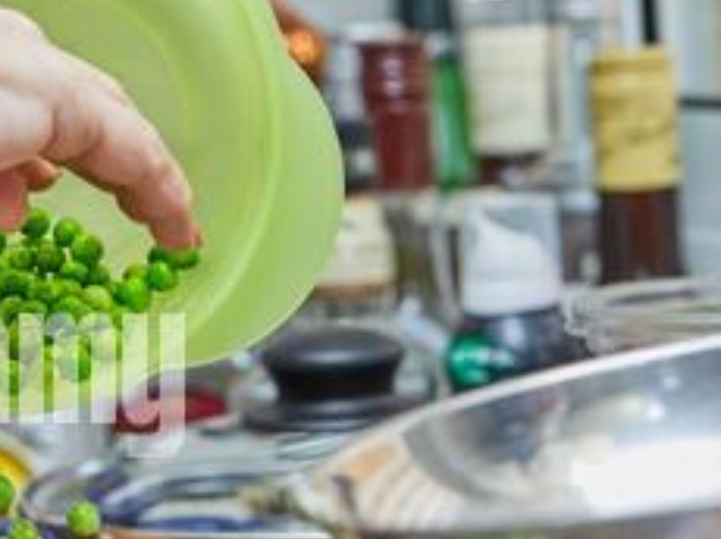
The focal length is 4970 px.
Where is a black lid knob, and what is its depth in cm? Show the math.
Pixel: (333, 380)
Opposite edges: (249, 415), (402, 361)
Apparent size = sqrt((402 - 249)**2 + (415 - 361)**2) = 162 px
Actual size ~ 5.5 cm
Depth = focal length * actual size / apparent size = 4970 * 5.5 / 162 = 168.7 cm
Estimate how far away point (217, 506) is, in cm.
162.7
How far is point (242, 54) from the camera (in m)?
1.42
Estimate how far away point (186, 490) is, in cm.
164.7
